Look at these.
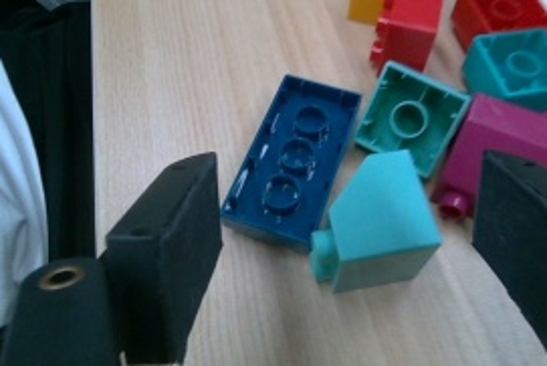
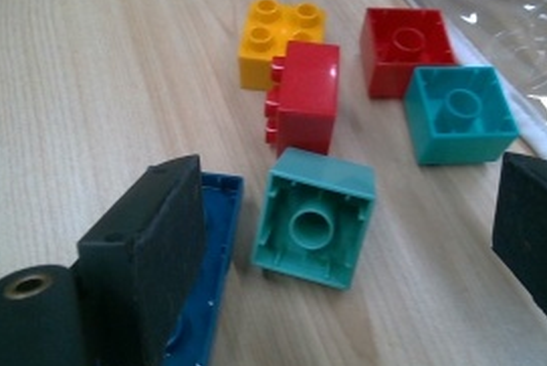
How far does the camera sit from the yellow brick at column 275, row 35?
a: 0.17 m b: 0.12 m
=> a: 0.17 m
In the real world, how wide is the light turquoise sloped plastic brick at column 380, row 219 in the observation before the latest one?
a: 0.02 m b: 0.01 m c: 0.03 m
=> c: 0.03 m
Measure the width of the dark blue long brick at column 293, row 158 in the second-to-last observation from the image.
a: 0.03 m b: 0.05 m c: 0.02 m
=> a: 0.03 m
